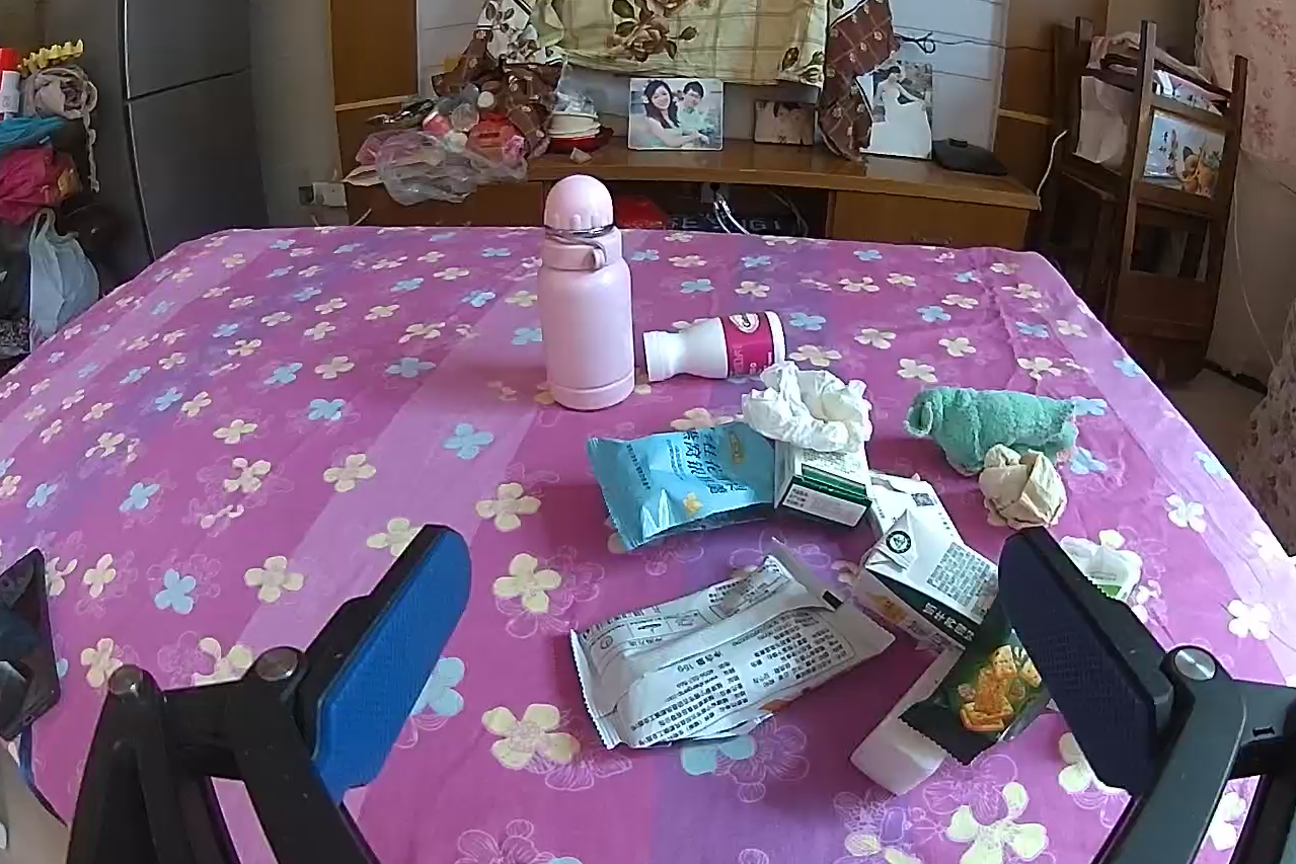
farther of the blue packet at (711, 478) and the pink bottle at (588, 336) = pink bottle
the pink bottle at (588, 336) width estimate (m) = 0.065
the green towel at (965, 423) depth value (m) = 0.382
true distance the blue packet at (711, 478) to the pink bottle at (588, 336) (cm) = 14.5
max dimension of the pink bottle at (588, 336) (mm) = 170
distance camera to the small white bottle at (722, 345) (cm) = 48.0
